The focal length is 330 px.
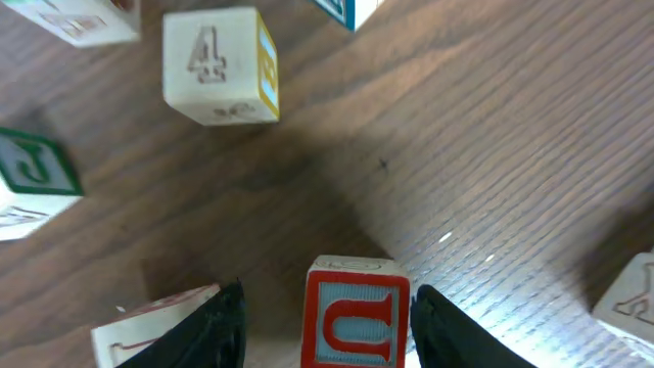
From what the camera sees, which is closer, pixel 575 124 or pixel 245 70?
pixel 245 70

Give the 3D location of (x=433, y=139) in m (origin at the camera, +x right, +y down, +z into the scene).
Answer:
(0.040, -0.017, 0.126)

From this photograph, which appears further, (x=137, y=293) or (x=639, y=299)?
(x=137, y=293)

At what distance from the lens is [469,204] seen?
123 millimetres

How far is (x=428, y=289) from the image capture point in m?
0.09

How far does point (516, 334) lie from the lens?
0.387ft

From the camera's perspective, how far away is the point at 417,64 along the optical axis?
0.423ft

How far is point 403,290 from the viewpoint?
0.09 meters

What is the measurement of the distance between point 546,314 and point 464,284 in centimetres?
3.0

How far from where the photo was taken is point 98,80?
13.7 cm

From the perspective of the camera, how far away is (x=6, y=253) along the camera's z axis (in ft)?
0.44

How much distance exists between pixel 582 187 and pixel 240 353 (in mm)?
130

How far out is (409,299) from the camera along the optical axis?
86 mm

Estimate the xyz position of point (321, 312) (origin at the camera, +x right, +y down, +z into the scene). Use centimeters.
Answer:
(-0.2, 3.4, 8.8)

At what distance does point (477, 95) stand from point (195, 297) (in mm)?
124

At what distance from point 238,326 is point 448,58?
119mm

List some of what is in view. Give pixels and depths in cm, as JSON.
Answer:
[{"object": "red-framed block", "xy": [357, 327], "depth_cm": 8.6}]
